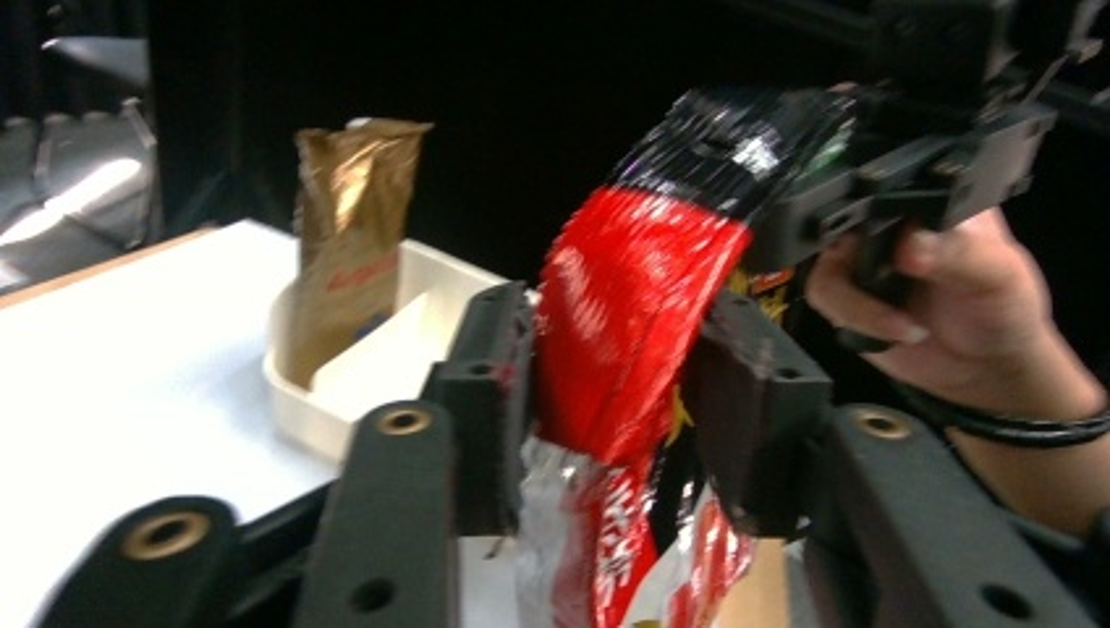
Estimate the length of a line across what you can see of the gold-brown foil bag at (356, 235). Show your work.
Physical span ≈ 13.8 cm
Endpoints: (349, 346), (364, 124)
Span in pixels = √((364 − 349)² + (346 − 124)²) = 223 px
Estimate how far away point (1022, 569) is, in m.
0.048
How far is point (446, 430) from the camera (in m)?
0.070
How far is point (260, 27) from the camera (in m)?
1.204
